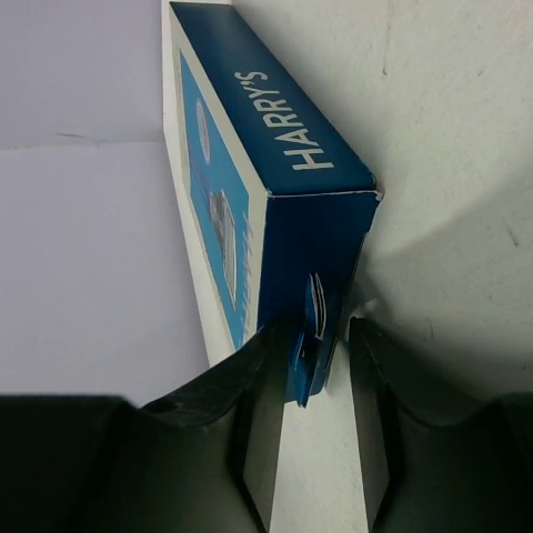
How far away from the fingertips is the blue pack in centimeters? A rough figure will do. Answer: 5 centimetres.
